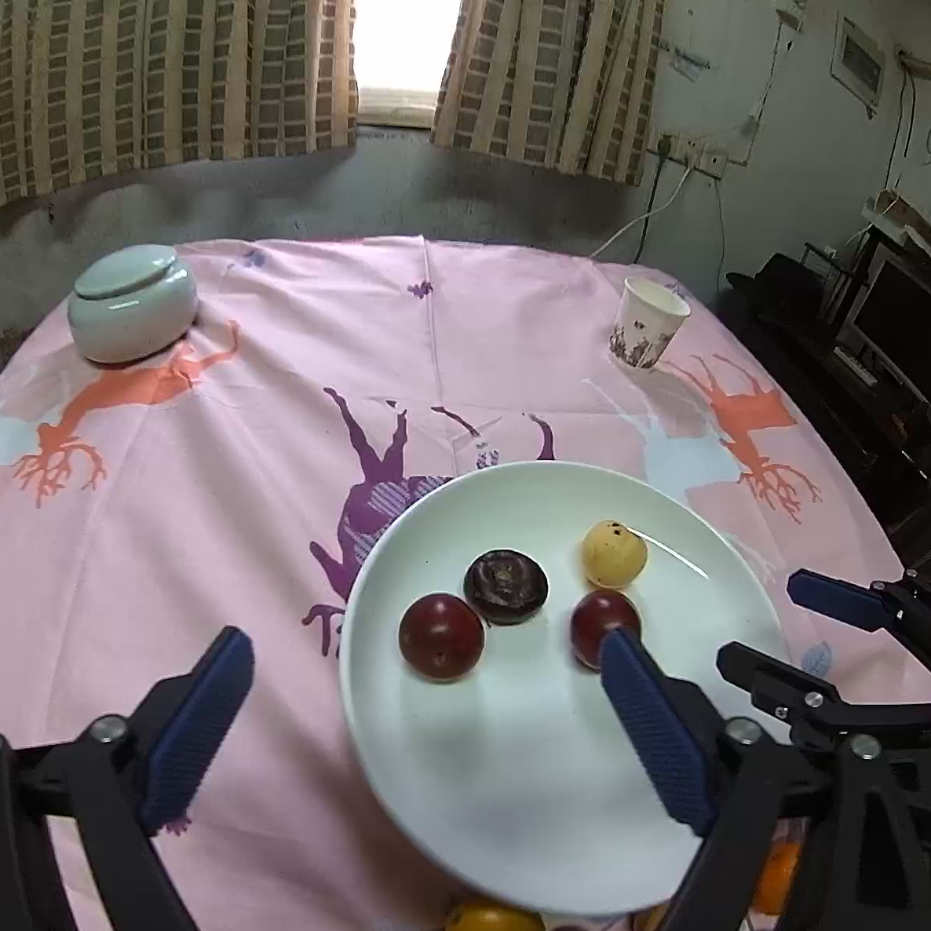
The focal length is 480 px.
**Question:** which one is more distant the white plate or the dark fruit
**Answer:** The dark fruit.

**Question:** What's the depth to the red plum in mm?
**Answer:** Approx. 207 millimeters.

**Question:** Looking at this photo, what's the depth of the tabletop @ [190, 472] in mm?
**Answer:** Approx. 302 millimeters.

